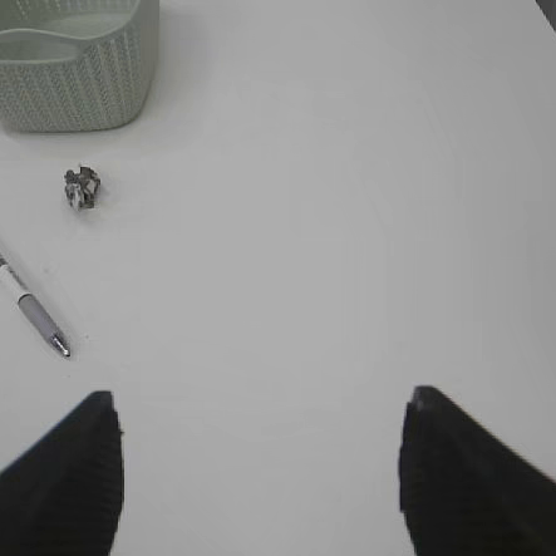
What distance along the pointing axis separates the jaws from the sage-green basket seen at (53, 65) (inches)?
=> Around 14.9 in
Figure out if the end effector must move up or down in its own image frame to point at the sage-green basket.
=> Up
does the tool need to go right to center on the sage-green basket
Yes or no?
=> No
